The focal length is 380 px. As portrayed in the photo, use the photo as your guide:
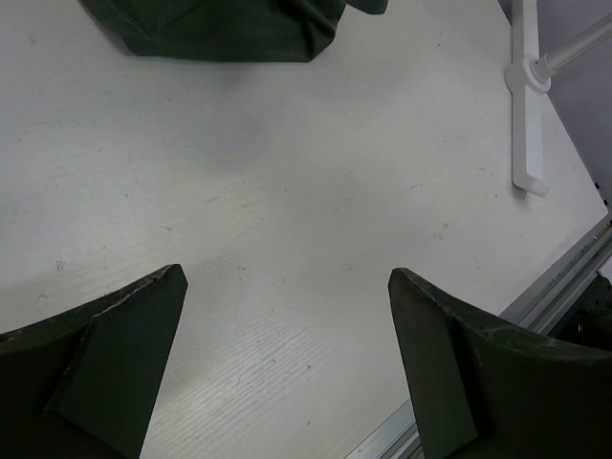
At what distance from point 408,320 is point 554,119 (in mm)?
573

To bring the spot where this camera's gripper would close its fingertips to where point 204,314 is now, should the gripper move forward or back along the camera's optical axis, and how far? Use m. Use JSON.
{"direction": "forward", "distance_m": 0.100}

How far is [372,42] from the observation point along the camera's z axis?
1.310 ft

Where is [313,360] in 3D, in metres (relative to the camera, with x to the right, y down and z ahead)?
(0.011, 0.093, 0.276)

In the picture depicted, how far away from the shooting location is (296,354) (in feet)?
0.891

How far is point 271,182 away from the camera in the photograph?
0.299 metres

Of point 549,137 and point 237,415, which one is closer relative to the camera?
point 237,415

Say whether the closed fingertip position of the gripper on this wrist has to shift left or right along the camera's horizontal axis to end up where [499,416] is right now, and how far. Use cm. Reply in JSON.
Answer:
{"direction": "right", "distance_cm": 4.2}

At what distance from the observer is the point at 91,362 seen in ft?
0.281

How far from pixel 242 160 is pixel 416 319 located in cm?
21.1

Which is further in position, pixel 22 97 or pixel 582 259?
pixel 582 259

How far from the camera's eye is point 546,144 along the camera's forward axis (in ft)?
1.685

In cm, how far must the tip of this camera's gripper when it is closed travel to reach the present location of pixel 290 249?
14.2

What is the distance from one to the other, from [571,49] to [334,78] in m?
0.320

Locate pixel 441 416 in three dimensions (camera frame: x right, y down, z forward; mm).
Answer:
(37, 47, 96)

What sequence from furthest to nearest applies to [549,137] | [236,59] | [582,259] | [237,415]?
[549,137], [582,259], [236,59], [237,415]

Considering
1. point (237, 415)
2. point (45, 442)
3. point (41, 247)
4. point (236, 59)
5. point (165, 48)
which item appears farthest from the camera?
point (236, 59)

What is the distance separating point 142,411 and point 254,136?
23.1 centimetres

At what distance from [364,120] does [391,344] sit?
0.209m

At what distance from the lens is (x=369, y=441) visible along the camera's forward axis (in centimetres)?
28.0

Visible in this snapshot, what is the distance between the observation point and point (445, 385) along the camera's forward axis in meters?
0.093

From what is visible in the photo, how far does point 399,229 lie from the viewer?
0.348 m

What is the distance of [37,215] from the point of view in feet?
0.720

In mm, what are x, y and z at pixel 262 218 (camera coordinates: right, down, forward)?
(-28, -11, 287)

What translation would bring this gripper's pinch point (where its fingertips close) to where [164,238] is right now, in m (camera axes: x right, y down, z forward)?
(-0.084, -0.013, 0.101)

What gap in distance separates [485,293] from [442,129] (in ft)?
0.599

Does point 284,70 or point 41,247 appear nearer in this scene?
point 41,247
